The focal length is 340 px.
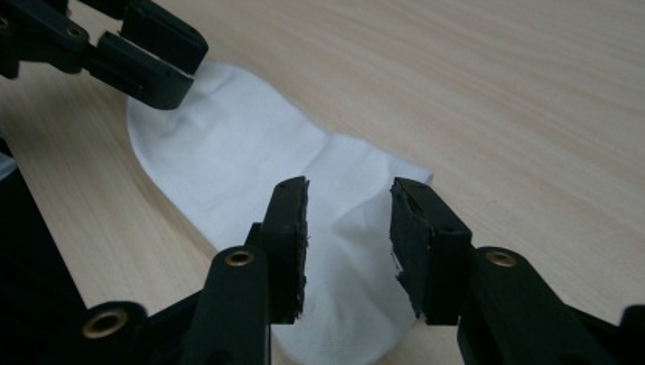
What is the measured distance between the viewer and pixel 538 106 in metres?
0.181

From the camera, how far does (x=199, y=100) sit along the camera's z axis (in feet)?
0.643

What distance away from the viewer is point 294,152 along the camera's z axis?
0.578ft

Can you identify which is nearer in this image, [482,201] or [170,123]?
[482,201]

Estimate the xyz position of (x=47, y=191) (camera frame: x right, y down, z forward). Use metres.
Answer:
(-0.153, 0.005, 0.185)

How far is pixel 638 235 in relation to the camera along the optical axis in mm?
140

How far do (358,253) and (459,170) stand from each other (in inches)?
2.87

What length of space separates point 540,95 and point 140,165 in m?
0.224

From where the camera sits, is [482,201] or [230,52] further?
[230,52]

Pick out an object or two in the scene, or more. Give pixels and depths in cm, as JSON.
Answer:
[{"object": "sock", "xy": [247, 162], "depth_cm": 17.6}]

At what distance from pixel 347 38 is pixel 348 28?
0.034ft

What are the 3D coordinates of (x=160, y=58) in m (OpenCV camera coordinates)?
(-0.089, -0.068, 0.183)

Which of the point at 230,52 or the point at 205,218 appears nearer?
the point at 205,218

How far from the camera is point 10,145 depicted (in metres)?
0.209

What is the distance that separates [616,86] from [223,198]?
217mm

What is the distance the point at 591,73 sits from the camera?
0.621 feet

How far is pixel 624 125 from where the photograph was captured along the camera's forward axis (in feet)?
0.554

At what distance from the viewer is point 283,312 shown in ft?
0.245
